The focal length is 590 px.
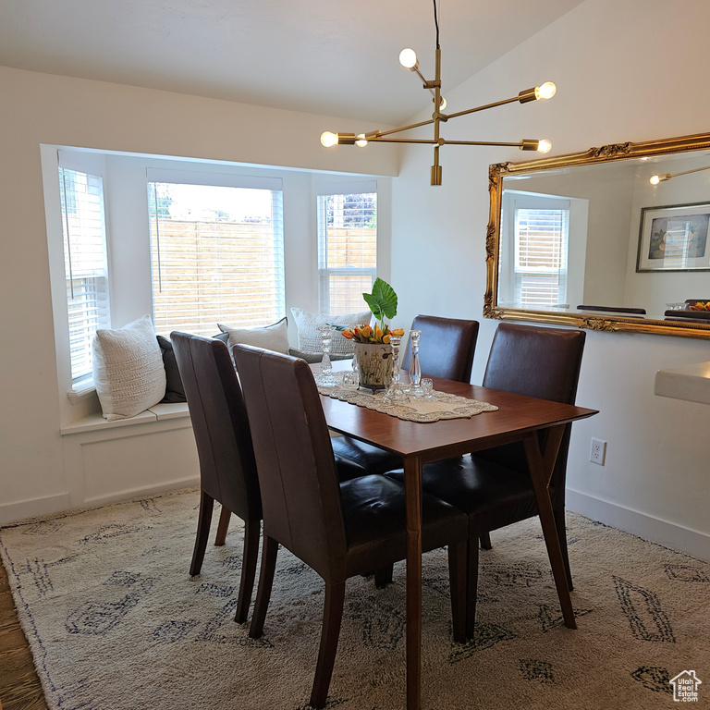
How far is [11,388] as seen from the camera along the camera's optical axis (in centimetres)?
296

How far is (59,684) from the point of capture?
1.87m

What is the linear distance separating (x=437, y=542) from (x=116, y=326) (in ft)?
8.83

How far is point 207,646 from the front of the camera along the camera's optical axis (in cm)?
206

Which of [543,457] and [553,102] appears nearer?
[543,457]

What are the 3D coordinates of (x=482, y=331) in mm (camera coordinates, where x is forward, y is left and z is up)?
(3682, -793, 147)

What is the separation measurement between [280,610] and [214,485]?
1.82ft

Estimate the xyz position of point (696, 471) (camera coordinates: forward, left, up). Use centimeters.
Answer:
(269, -156, -53)

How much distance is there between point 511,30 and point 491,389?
1925 millimetres

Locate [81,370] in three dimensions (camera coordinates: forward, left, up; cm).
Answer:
(345, 160, -9)

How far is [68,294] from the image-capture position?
3.29 m

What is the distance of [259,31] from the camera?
9.41 feet

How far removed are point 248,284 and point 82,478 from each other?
5.85ft

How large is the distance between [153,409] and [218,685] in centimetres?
192

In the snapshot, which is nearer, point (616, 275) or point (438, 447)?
point (438, 447)

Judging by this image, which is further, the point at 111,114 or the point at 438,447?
the point at 111,114

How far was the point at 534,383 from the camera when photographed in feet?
8.19

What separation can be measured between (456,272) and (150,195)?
2053 mm

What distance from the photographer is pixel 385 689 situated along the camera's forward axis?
185 centimetres

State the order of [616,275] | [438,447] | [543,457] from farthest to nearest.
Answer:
[616,275] → [543,457] → [438,447]

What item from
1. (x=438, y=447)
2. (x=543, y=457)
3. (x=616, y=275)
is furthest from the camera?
(x=616, y=275)

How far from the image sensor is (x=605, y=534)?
295 cm

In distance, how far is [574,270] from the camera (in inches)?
123
